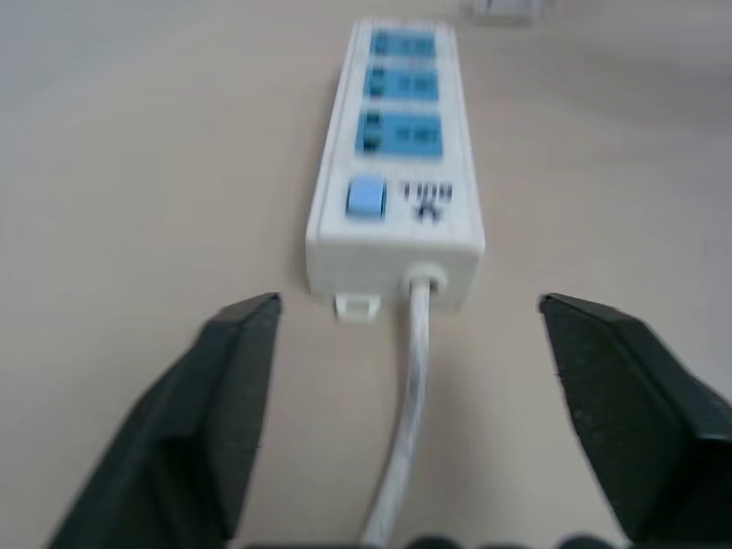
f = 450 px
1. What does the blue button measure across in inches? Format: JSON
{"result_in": 0.5}
